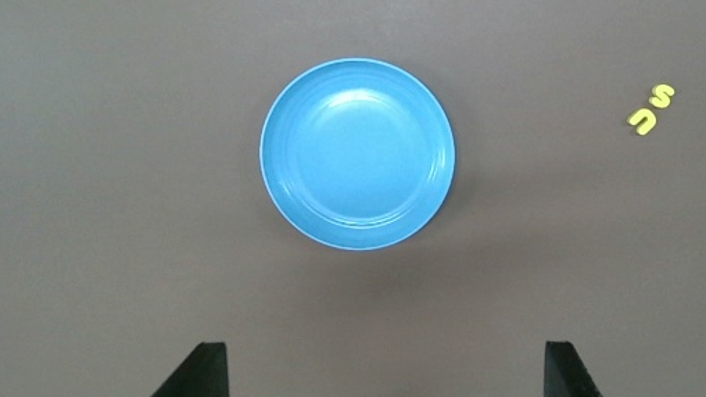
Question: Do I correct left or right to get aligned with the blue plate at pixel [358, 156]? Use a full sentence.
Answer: To reach the blue plate at pixel [358, 156], the hand has to go left.

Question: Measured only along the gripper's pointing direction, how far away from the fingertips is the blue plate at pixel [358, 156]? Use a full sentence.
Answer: The forward offset of the blue plate at pixel [358, 156] from the gripper's fingertips along the approach axis is 40.2 cm.

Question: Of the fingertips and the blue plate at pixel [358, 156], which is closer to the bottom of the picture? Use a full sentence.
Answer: The fingertips are closer to the bottom edge than the blue plate at pixel [358, 156].

